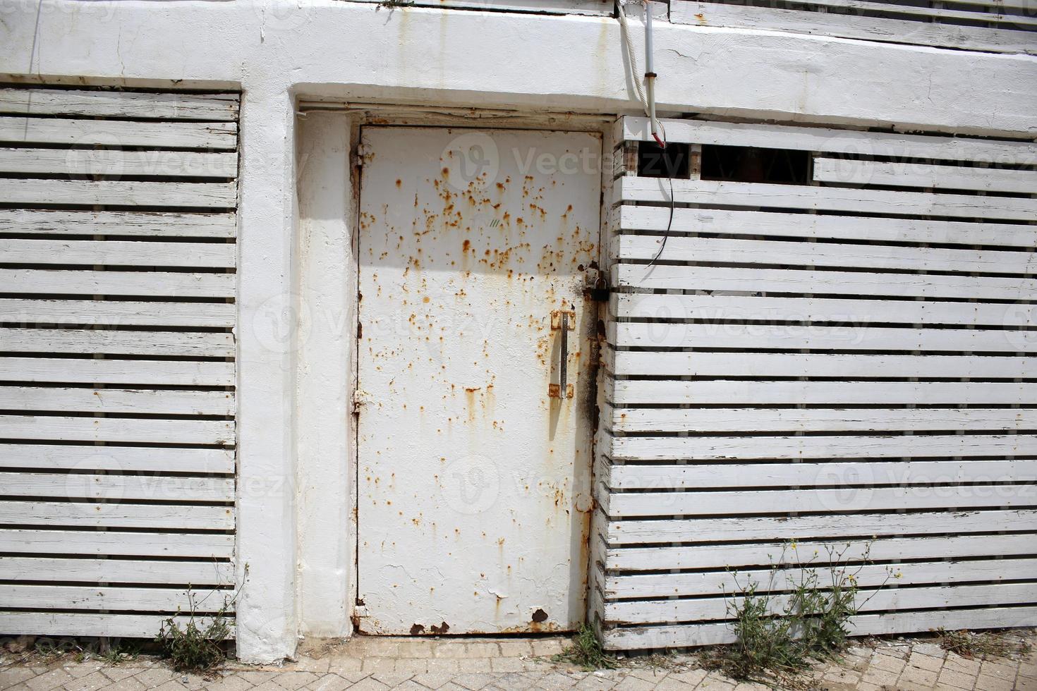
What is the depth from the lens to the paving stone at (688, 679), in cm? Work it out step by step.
Edges: (665, 679), (708, 673)
Actual span across the view ≈ 22.1 cm
Apparent span = sqrt((708 - 665)^2 + (679 - 673)^2) = 43 px
Focal length ≈ 670 px
Distance = focal length * actual span / apparent span = 670 * 22.1 / 43 = 344.3 cm
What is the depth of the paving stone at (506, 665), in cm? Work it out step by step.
Edges: (491, 666), (526, 665)
Actual span across the view ≈ 18.3 cm
Apparent span = sqrt((526 - 491)^2 + (666 - 665)^2) = 35 px
Distance = focal length * actual span / apparent span = 670 * 18.3 / 35 = 350.3 cm
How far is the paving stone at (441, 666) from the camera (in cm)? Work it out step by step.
Edges: (426, 666), (461, 666)
Actual span across the view ≈ 18.4 cm
Apparent span = 461 - 426 = 35 px
Distance = focal length * actual span / apparent span = 670 * 18.4 / 35 = 352.2 cm
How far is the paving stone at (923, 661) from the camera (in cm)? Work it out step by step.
Edges: (908, 658), (942, 665)
Actual span across the view ≈ 18.4 cm
Apparent span = sqrt((942 - 908)^2 + (665 - 658)^2) = 35 px
Distance = focal length * actual span / apparent span = 670 * 18.4 / 35 = 352.2 cm
